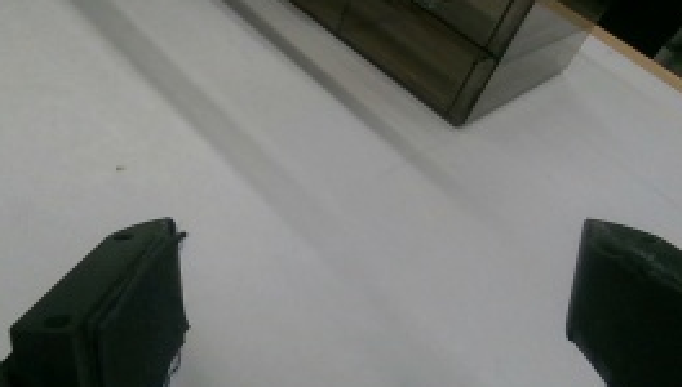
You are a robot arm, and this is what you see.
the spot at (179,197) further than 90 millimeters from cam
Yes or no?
yes

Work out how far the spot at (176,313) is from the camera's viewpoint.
94 millimeters

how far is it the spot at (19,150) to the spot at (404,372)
135 millimeters

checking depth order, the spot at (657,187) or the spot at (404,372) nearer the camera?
the spot at (404,372)

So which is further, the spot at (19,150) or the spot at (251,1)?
the spot at (251,1)

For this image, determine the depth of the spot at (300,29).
284 millimeters

